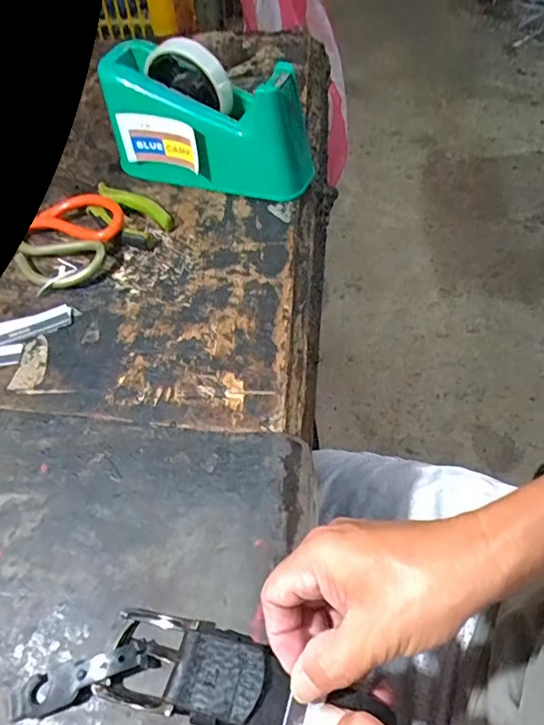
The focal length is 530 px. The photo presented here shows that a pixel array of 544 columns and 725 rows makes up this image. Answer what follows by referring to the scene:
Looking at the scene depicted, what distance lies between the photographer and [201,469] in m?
0.362

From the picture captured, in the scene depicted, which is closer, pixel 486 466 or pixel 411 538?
pixel 411 538

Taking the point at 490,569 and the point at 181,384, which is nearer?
the point at 490,569

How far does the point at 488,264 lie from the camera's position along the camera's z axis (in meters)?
1.526

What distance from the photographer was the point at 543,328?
1.377 meters

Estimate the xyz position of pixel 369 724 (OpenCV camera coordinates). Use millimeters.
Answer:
(46, 170, 246)

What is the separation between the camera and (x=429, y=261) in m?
1.507

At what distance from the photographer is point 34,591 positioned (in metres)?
0.326

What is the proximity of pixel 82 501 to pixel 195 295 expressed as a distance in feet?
0.620

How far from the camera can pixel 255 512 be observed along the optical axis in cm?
34.0

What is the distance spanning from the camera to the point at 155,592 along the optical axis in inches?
12.63

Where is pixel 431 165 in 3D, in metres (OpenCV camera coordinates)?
(0.551, -0.682, 1.817)

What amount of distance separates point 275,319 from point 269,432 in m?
0.101

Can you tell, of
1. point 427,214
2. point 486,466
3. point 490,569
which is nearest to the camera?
point 490,569

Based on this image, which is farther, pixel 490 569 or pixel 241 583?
pixel 241 583

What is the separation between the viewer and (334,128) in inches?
34.57

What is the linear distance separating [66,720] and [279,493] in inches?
6.72

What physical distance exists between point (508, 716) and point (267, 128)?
1.511 ft

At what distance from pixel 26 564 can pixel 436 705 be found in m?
0.297

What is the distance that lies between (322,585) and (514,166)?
73.92 inches

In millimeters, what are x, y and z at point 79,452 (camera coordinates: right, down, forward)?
(-138, 64, 376)

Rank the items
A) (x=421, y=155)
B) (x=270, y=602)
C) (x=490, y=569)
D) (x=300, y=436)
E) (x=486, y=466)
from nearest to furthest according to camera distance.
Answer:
(x=490, y=569)
(x=270, y=602)
(x=300, y=436)
(x=486, y=466)
(x=421, y=155)

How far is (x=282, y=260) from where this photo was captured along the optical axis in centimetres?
46.1
